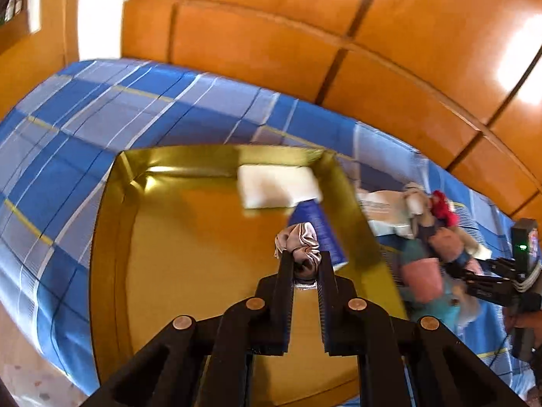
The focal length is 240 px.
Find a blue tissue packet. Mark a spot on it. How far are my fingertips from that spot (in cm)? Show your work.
Where the fingertips would meet: pixel (303, 257), depth: about 13.1 cm
Blue tissue packet: pixel (325, 230), depth: about 22.5 cm
Forward = object depth - fingertip depth = 22.5 - 13.1 = 9.4 cm
Right of the fingertips: about 2.0 cm
Down from the fingertips: about -0.1 cm
Distance = sqrt(forward^2 + right^2 + down^2) = sqrt(9.4^2 + 2.0^2 + (-0.1)^2) = 9.6 cm
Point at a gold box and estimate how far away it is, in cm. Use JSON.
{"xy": [113, 219], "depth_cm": 19.0}
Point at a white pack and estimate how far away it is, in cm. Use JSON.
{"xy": [277, 185], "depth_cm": 28.5}
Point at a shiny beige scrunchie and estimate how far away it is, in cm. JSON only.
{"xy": [300, 243], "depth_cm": 12.4}
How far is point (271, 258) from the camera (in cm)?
24.9
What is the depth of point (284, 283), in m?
0.087
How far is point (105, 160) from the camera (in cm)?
24.1
